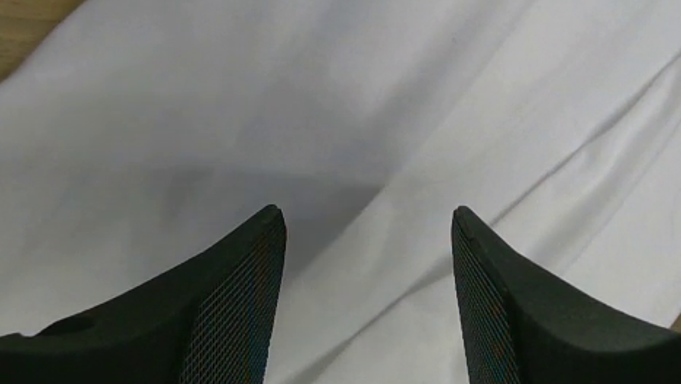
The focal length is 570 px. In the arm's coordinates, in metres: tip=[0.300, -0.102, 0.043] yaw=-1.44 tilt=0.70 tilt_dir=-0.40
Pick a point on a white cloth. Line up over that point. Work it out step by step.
White cloth: pixel (551, 9)
Going straight down, the gripper lands at: (333, 186)
Error right in the picture: about 0.073 m
Error up in the picture: about 0.051 m
Picture right, in the arm's axes = (cos(yaw), sin(yaw)) = (cos(-1.44), sin(-1.44)) = (0.130, -0.991)
Picture up, in the arm's axes = (-sin(yaw), cos(yaw)) = (0.991, 0.130)
Move = error right * picture right + error up * picture up = 0.073 * (0.130, -0.991) + 0.051 * (0.991, 0.130) = (0.060, -0.066) m
New position = tip + move = (0.300, -0.102) + (0.060, -0.066) = (0.360, -0.168) m
Length of the move = sqrt(0.060^2 + (-0.066)^2) = 0.089 m
Lined up to begin with (within 0.02 m)? 0.089 >= 0.02, so no
